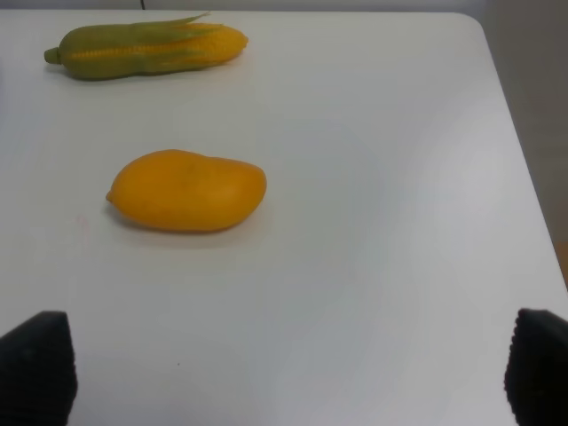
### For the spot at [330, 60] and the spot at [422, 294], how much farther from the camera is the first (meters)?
0.174 m

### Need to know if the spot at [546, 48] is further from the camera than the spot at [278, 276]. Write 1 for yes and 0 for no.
1

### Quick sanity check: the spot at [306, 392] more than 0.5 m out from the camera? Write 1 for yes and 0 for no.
0

